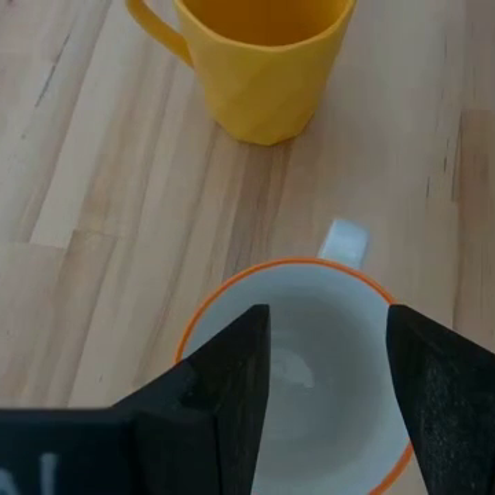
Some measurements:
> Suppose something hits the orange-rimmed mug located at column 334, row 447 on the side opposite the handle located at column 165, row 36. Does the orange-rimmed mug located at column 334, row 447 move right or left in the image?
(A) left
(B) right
(A)
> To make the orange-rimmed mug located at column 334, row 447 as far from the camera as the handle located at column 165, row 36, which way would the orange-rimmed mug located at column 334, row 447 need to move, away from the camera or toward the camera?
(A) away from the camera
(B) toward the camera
(A)
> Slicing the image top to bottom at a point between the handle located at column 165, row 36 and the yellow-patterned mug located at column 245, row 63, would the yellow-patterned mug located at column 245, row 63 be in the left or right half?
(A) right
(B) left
(A)
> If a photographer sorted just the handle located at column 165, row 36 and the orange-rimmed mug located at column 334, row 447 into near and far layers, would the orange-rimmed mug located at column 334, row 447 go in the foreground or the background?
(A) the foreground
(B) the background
(A)
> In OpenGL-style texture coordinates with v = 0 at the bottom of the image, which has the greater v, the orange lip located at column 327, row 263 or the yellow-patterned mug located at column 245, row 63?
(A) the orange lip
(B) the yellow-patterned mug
(B)
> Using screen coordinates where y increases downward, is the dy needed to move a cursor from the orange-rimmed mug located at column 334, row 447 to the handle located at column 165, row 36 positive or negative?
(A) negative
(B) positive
(A)
